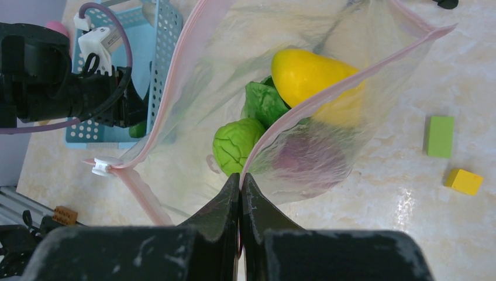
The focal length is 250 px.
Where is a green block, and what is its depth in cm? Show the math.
Position in the image: (440, 134)
Endpoints: (438, 157), (442, 116)
Size in pixels = √((442 - 438)² + (157 - 116)²) = 41 px
Actual size ≈ 5.4 cm
Distance = focal length × actual size / size in pixels = 250 × 5.4 / 41 = 32.9 cm
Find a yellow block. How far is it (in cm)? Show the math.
Position in the image: (464, 181)
Endpoints: (460, 191), (467, 172)
Size in pixels = √((467 - 460)² + (191 - 172)²) = 20 px
Actual size ≈ 2.6 cm
Distance = focal length × actual size / size in pixels = 250 × 2.6 / 20 = 32.5 cm
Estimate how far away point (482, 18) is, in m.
0.339
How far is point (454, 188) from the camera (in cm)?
30.9
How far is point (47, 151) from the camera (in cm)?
62.6
